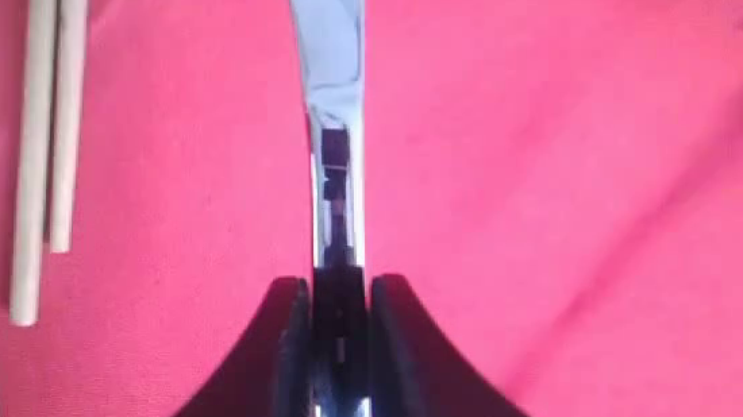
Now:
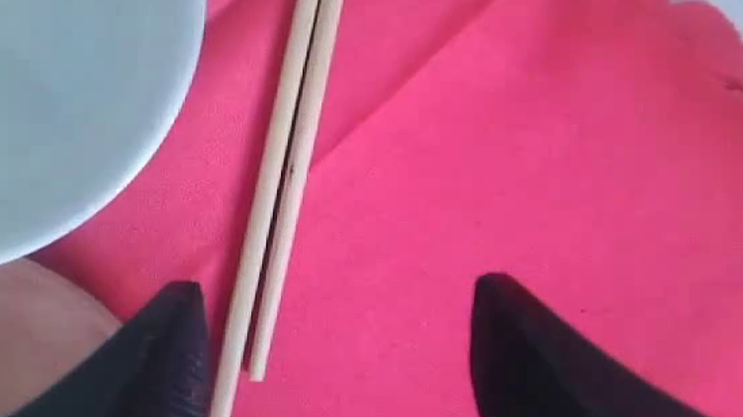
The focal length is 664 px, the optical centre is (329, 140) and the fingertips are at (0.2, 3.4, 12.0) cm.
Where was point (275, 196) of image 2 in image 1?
[52, 53]
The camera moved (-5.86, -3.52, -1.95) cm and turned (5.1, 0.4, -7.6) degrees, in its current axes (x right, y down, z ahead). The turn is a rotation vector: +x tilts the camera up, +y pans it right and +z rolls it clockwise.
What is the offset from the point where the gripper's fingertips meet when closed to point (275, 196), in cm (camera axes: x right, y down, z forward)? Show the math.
Same point in image 1: (52, 53)
Lens distortion: small
Without the rotation = (52, 53) rotated by (-5.1, -0.4, 7.6) degrees = (59, 76)
Disparity in x = 59 - 275 = -216 px
Pixels from centre = 59 - 329 = -270 px
Depth = (focal length · move right - pixels from centre · move ahead) / disparity = (664 · (-5.86) - (-270) · (-1.95)) / (-216) = (-3891.04 - 526.5) / (-216) = -4417.54 / (-216) = 20.5 cm
Right of the camera = (x - centre x) · depth / focal length = (275 - 329) · 20.5 / 664 = -1.7 cm
Down from the camera = (y - centre y) · depth / focal length = (196 - 140) · 20.5 / 664 = 1.7 cm
Offset = (right, down, depth) - fingertips = (-1.7, 1.7, 20.5) - (0.2, 3.4, 12.0) = (-1.9, -1.7, 8.5) cm
Between the fingers? no
